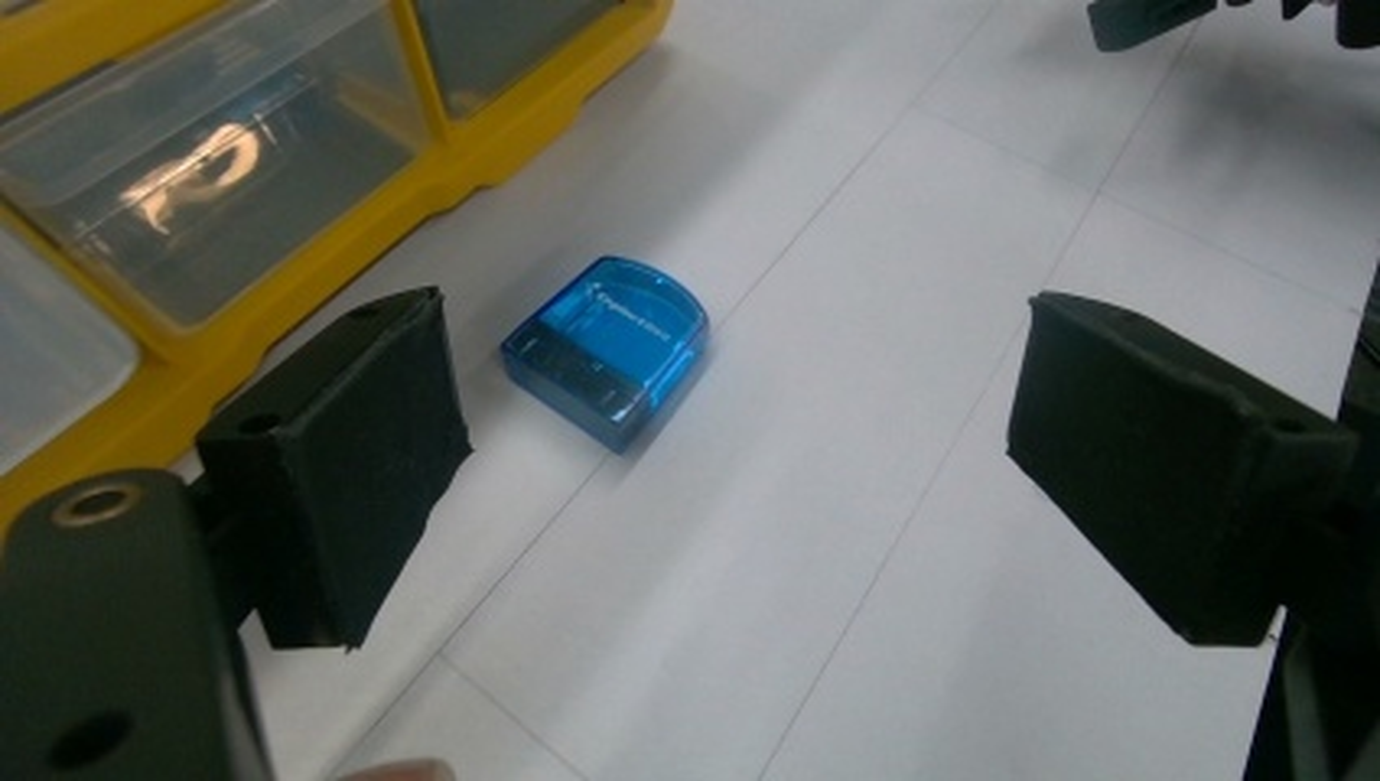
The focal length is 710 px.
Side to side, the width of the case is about 6.1 cm.
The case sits 23.2 cm from the camera.
